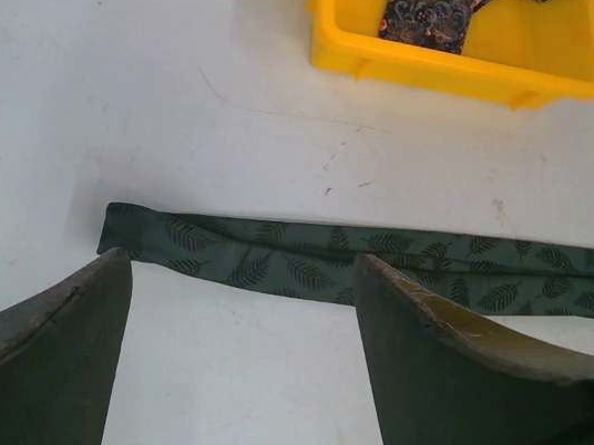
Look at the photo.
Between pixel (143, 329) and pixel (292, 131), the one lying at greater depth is pixel (292, 131).
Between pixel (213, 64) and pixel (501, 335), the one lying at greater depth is pixel (213, 64).
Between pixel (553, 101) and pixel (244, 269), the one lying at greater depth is pixel (553, 101).
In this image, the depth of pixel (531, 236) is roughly 42.7 cm.
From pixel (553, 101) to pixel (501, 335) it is 45.1 cm.
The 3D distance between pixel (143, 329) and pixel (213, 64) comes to 20.9 cm.
